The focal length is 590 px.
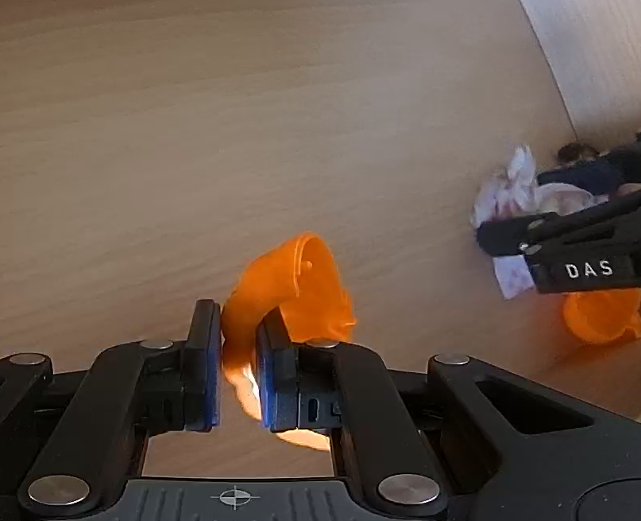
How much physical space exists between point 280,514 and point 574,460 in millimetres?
38

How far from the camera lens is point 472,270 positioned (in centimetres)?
30.2

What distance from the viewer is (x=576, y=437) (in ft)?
0.243

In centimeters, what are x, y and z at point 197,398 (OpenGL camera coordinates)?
(-2.1, -2.5, -10.2)

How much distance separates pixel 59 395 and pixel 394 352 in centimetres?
20.1

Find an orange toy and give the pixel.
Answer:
[295,293]

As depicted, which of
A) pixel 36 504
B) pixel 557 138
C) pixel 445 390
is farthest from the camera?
pixel 557 138

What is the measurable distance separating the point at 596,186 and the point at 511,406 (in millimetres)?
225

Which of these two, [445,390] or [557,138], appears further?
[557,138]

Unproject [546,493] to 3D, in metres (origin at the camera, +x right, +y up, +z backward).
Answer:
(0.028, -0.028, -0.064)

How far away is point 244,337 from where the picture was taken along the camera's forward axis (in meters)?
0.139

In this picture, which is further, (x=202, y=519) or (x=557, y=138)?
(x=557, y=138)

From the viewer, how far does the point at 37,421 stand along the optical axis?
83mm

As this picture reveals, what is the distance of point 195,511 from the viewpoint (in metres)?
0.060

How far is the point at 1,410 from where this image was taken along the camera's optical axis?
2.91 inches

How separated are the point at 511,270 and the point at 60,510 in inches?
10.44

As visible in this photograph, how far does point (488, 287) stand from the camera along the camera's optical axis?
0.996ft

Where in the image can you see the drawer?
(151, 93)

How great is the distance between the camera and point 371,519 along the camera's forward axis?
2.40 inches
